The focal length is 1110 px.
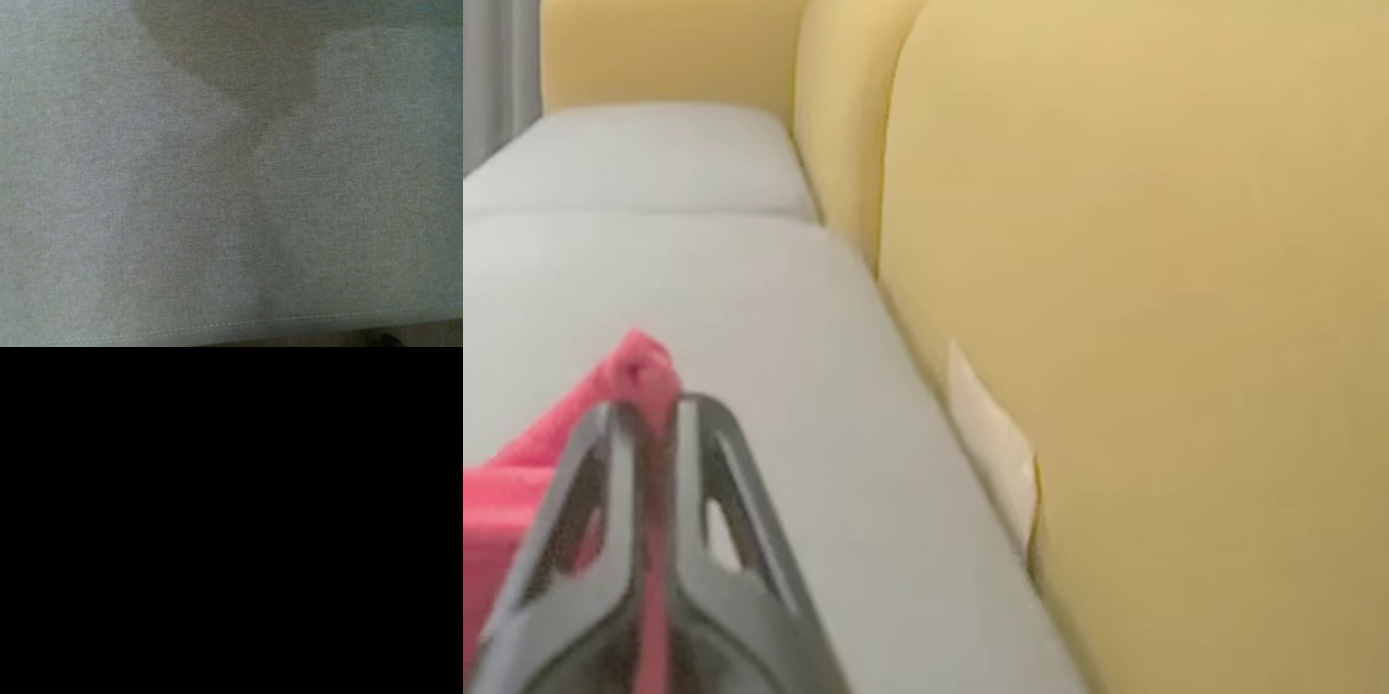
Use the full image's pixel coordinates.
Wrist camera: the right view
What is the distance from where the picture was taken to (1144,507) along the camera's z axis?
57.7 cm

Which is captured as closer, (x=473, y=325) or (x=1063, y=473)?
(x=1063, y=473)

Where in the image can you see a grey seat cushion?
[597,325]

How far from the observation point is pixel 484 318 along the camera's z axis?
88.6 centimetres

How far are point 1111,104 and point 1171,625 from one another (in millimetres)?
296

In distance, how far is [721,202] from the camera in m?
1.467

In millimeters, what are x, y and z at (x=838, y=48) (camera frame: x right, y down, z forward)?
(-135, -454, 1704)

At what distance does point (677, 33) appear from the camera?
2499 mm

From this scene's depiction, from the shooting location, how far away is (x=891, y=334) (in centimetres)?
101.8

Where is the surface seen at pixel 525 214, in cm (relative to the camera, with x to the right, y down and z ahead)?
(-48.1, -16.2, 128.1)

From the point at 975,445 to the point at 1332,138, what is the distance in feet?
1.433

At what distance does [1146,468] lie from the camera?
575mm

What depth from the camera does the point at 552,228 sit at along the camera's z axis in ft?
3.951

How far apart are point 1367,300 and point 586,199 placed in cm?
116.1

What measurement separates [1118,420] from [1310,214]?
0.609 feet

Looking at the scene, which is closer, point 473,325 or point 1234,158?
point 1234,158

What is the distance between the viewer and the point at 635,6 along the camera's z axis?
97.59 inches
